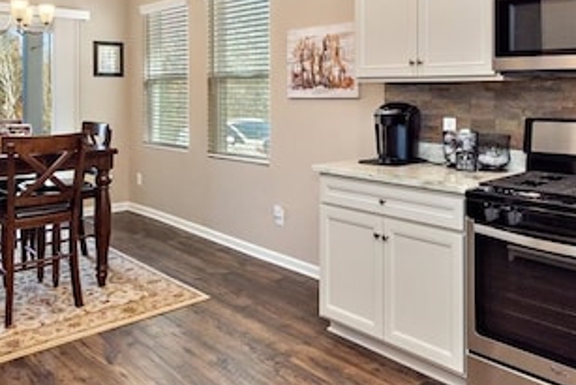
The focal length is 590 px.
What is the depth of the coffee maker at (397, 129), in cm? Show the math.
Endpoints: (397, 101), (397, 165)
Real size ~ 34.2 cm
Size in the image = 165 - 101 = 64 px
Distance from the camera = focal length * real size / size in the image = 590 * 34.2 / 64 = 315.3 cm
